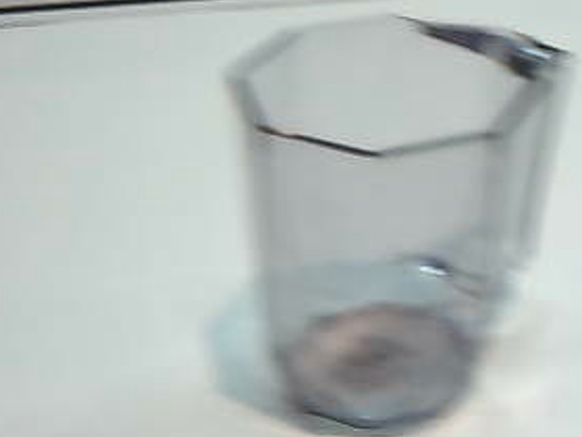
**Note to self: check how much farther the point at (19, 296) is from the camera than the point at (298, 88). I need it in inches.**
About 3.0 inches

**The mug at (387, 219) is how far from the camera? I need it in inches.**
About 9.2 inches

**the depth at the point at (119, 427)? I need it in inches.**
About 11.7 inches

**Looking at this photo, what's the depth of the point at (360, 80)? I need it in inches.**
About 11.3 inches

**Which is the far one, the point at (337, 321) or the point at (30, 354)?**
The point at (30, 354)

